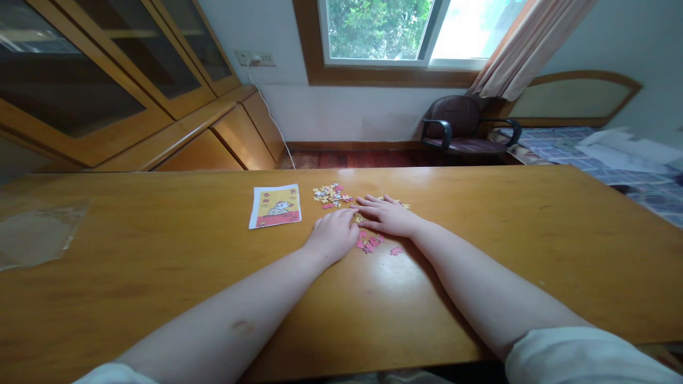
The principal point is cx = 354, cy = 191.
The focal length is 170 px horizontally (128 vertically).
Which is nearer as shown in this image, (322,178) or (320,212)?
(320,212)

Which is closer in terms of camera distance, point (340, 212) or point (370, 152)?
point (340, 212)

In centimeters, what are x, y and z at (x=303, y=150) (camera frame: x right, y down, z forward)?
(-54.4, -58.2, 177.0)

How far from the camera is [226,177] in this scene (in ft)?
1.589

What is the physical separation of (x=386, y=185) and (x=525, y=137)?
1663 mm

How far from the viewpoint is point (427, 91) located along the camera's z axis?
1.388m

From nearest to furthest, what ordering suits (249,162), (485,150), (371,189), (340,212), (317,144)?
1. (340,212)
2. (371,189)
3. (249,162)
4. (485,150)
5. (317,144)

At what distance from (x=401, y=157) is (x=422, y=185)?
139.8 cm

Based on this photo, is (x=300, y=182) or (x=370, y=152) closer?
(x=300, y=182)

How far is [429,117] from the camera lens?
1428 mm

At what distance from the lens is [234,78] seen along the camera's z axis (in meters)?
1.241

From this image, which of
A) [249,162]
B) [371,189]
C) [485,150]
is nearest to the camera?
[371,189]

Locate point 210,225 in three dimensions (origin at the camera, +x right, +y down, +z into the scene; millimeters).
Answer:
(-299, 94, 345)

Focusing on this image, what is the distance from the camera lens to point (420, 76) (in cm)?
127.1

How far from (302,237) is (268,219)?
0.329 feet

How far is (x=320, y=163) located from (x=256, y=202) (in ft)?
4.307

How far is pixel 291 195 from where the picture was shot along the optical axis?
1.399 ft

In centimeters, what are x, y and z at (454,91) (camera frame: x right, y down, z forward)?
(82.1, -110.5, 138.1)

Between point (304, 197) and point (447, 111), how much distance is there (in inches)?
63.49

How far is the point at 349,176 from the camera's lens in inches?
19.43

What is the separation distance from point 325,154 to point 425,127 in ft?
3.252

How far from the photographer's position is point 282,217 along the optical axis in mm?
378

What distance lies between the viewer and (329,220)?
1.010 ft
